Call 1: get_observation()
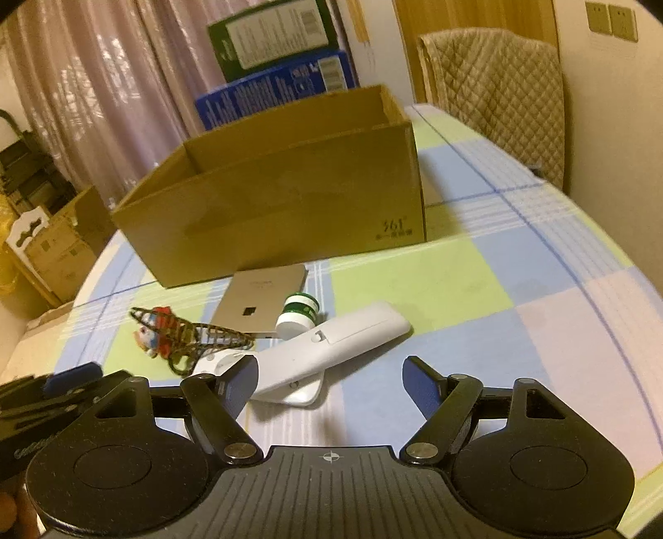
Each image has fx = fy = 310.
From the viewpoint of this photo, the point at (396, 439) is eighteen centimetres away.
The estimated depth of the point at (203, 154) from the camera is forty-five centimetres.
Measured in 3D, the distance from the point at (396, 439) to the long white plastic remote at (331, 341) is eight centimetres.
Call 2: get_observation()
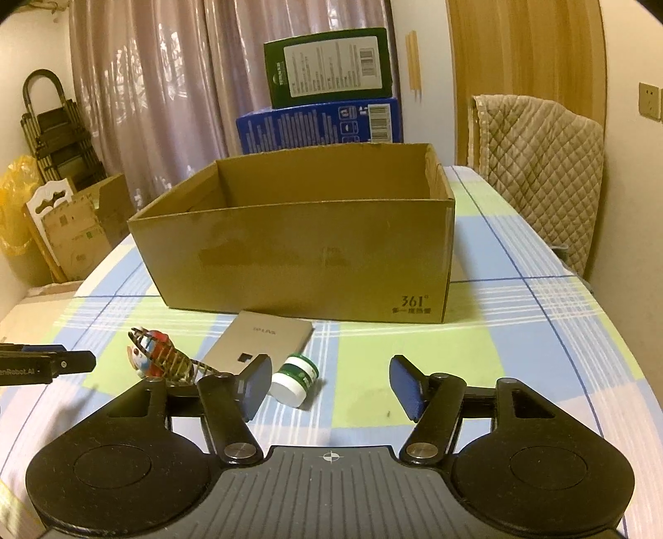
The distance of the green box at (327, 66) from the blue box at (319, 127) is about eleven centimetres.
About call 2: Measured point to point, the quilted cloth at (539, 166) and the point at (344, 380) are seventy-one centimetres apart.
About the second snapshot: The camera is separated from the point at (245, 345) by twenty-nine centimetres.
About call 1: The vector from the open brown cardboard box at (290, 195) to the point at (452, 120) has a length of forty-eight centimetres.
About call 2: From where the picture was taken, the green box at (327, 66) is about forty-one centimetres away.
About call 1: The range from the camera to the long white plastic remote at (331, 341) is twenty-two centimetres.
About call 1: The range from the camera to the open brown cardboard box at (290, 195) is twenty-seven centimetres.
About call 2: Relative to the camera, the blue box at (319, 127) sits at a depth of forty-seven centimetres.
